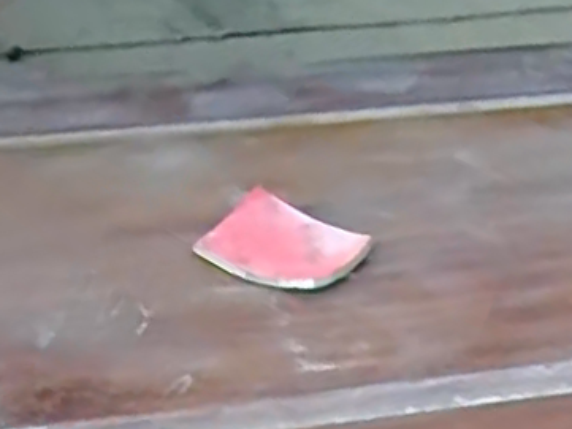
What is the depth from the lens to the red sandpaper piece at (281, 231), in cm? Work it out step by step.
Opposite edges: (192, 251), (371, 238)
True size parallel to the image plane ~ 12.0 cm
Apparent size = sqrt((371 - 192)**2 + (251 - 238)**2) = 179 px
Focal length ~ 1000 px
Depth = focal length * true size / apparent size = 1000 * 12.0 / 179 = 67.0 cm
